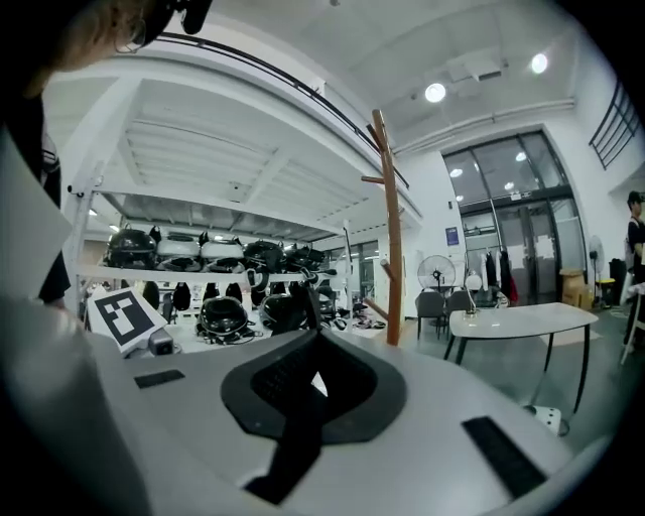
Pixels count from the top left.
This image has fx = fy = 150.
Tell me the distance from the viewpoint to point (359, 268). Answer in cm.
Maybe 524.7 cm.
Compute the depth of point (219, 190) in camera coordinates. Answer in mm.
2210 mm or so.
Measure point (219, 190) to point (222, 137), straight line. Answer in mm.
I'd say 1181 mm.
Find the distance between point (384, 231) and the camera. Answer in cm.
Roughly 456.4 cm from the viewpoint.
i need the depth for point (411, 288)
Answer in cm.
362.8 cm from the camera.
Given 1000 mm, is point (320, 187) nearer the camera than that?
no
